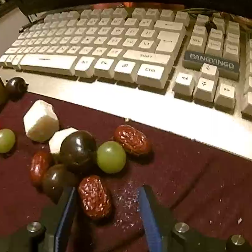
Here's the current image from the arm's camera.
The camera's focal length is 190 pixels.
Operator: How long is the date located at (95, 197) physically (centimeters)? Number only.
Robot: 2.9
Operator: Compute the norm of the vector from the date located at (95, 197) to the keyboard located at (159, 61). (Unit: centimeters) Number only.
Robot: 12.5
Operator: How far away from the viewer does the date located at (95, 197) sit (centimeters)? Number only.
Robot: 11.6
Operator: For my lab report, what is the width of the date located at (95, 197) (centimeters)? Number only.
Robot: 1.9
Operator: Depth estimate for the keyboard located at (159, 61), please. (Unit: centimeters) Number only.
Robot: 15.7
